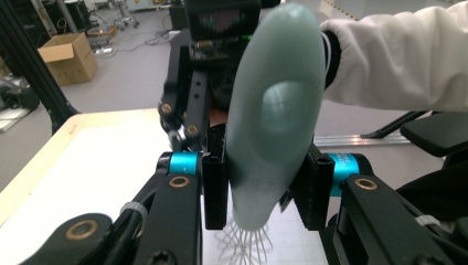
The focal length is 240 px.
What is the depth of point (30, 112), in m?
1.877
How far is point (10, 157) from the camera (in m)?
1.465
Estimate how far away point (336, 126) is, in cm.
145.9
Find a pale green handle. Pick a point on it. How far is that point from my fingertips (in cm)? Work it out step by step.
Where the fingertips would meet: at (254, 148), depth: about 11.4 cm
Pale green handle: at (279, 76), depth: about 6.5 cm
Forward = object depth - fingertip depth = 6.5 - 11.4 = -4.9 cm
Right of the fingertips: about 0.3 cm
Down from the fingertips: about -2.2 cm
Straight-line distance = sqrt(forward^2 + right^2 + down^2) = sqrt((-4.9)^2 + 0.3^2 + (-2.2)^2) = 5.4 cm
